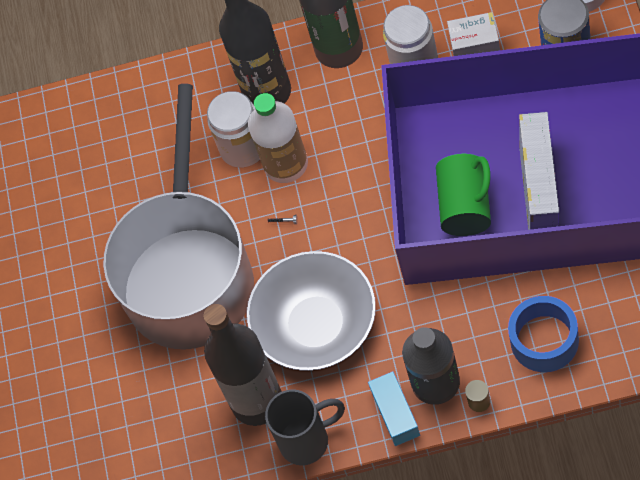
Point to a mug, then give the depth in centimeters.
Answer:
(463, 194), 288.9 centimeters

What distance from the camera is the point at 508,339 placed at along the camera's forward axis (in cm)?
286.2

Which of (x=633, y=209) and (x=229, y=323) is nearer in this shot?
(x=229, y=323)

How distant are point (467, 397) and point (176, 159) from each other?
0.548 meters

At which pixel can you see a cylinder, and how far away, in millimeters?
(477, 395), 2787 millimeters

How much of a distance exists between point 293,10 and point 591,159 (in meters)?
1.368

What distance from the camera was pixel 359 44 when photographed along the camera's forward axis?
3.088 m

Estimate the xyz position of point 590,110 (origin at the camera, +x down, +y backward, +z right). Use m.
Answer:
(-0.192, -3.001, 0.401)

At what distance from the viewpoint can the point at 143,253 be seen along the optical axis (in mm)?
3008

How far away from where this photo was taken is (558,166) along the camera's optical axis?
9.736 feet

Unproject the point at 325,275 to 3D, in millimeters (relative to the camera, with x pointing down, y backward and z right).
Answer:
(51, -2930, 8)

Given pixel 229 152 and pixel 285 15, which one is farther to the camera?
pixel 285 15

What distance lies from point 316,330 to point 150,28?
149.0 centimetres

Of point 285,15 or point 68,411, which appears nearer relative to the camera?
point 68,411

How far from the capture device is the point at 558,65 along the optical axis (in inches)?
116.80

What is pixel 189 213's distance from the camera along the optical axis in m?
2.966

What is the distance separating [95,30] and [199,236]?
1358 mm

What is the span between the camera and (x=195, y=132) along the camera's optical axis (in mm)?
3091

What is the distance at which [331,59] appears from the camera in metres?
3.082
